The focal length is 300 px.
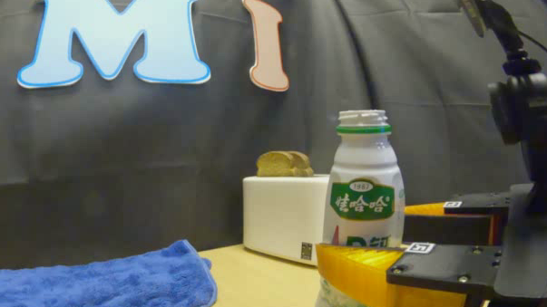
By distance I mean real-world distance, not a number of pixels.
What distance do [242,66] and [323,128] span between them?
0.28m

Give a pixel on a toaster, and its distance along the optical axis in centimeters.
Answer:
(286, 217), 53.3 centimeters

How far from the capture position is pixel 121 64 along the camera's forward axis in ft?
1.71

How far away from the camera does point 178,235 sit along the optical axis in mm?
572

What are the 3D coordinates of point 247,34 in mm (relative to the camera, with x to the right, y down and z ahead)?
(-46, -354, 712)

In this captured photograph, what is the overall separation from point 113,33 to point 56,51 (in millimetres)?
129

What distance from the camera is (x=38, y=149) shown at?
1.348 ft

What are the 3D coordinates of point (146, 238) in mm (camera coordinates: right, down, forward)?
(-252, 194, 529)

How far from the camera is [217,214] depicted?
62.7 centimetres

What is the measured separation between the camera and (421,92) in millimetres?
703

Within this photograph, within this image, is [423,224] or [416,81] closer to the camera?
[423,224]

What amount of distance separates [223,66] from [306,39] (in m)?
0.32

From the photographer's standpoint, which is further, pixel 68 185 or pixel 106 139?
pixel 106 139

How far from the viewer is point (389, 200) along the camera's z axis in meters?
0.20

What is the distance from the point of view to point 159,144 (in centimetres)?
55.7

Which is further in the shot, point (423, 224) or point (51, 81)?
point (51, 81)

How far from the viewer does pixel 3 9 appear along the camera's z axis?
35.9cm

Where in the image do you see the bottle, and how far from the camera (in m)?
(362, 213), 0.201 m

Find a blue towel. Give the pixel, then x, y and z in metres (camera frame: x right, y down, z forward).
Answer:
(90, 294), at (-0.232, 0.210, 0.287)

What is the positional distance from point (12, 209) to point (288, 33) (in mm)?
846
